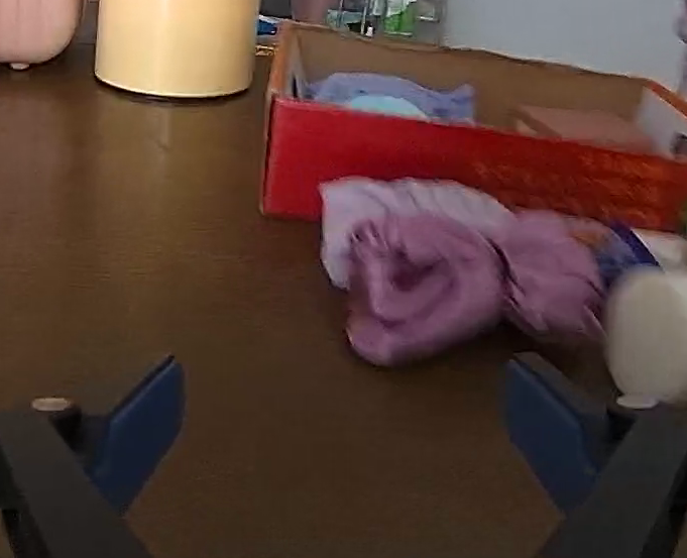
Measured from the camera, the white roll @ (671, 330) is 30.1 cm away.
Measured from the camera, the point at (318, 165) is 41.3 cm away.
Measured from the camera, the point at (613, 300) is 32.8 cm away.
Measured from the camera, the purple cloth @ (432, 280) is 32.4 cm away.
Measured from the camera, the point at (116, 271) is 35.7 cm away.
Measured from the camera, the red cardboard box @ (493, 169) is 42.1 cm away.
